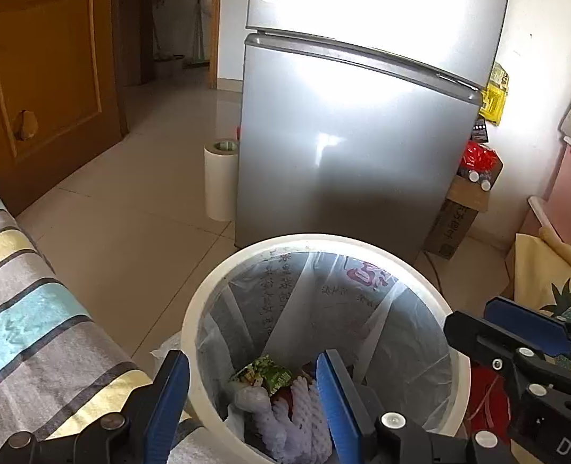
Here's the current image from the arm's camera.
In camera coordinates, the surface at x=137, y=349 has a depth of 681 millimetres.
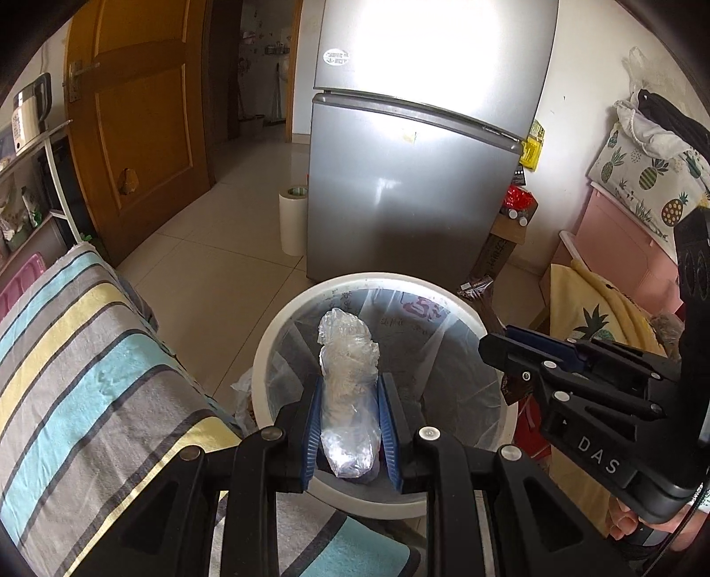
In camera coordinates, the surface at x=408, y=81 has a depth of 398 millimetres.
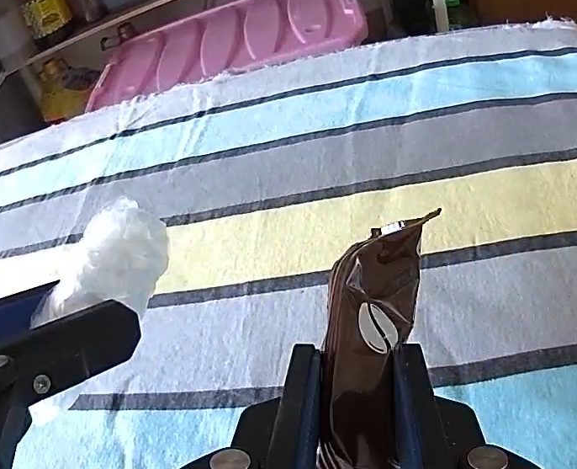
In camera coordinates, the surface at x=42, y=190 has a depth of 347 millimetres.
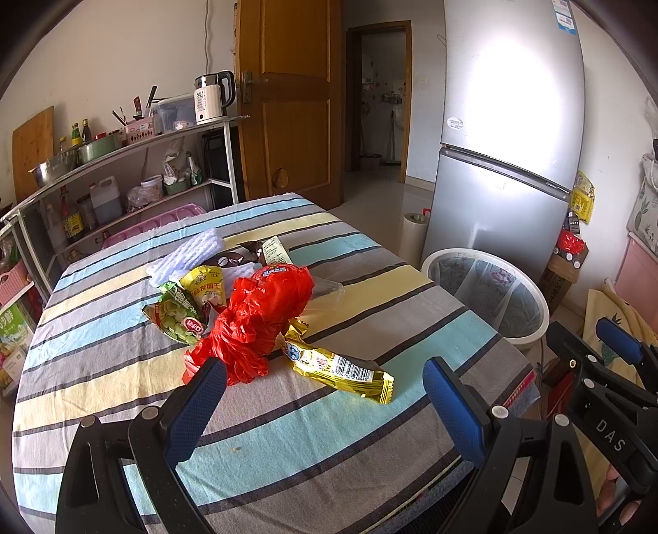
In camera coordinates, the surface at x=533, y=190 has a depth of 533 millimetres.
